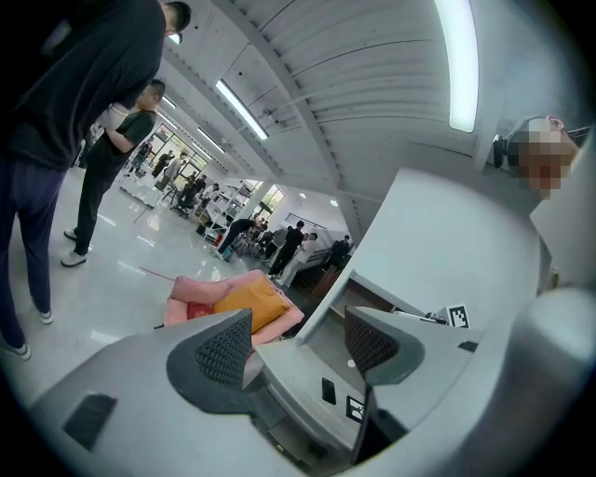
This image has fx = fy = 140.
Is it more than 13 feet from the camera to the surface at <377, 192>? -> No
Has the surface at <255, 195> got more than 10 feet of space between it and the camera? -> Yes
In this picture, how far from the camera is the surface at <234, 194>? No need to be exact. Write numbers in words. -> Thirteen feet
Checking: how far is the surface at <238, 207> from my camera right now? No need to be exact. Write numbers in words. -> Fourteen feet
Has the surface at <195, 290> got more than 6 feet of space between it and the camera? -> No
